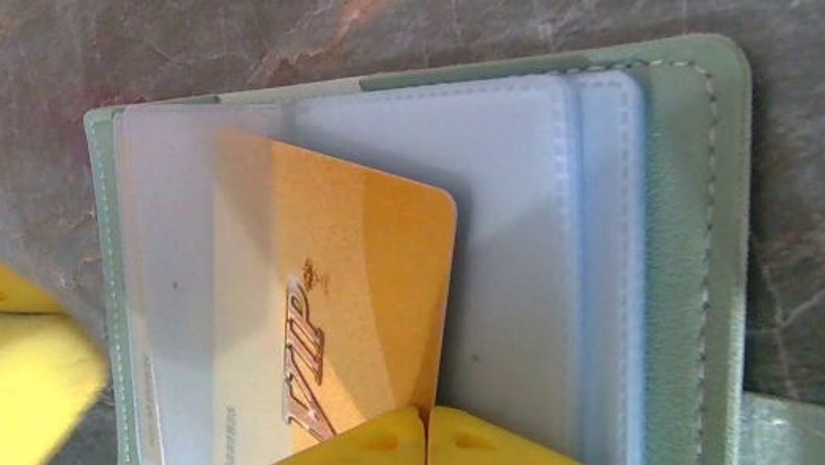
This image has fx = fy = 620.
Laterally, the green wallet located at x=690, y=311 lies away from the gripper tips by 3 cm right.
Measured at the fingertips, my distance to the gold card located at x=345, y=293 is 3 cm.
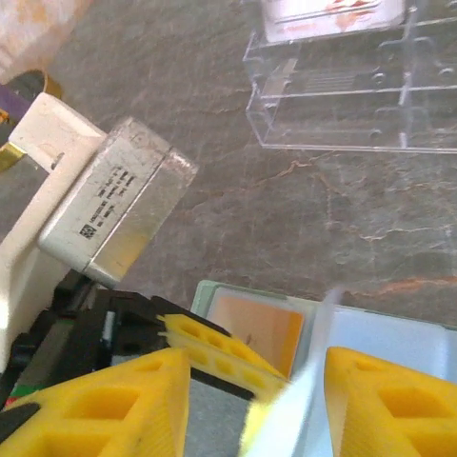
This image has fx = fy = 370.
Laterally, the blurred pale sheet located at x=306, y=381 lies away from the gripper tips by 2 cm right.
